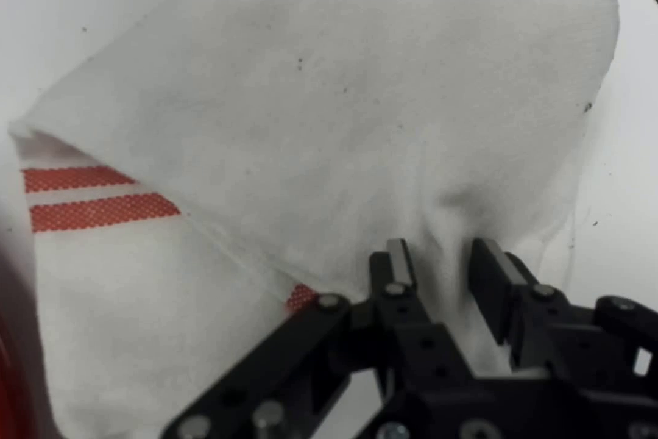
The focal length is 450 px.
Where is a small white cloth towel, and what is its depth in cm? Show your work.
Pixel: (280, 132)
Opposite edges: (35, 234), (581, 156)
Apparent span = sqrt((581 - 35)^2 + (234 - 156)^2) = 552 px
Actual span: about 20.3 cm
Distance = focal length * actual span / apparent span = 450 * 20.3 / 552 = 16.5 cm
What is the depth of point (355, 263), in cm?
17.0
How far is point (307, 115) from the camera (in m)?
0.17
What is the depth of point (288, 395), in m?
0.09
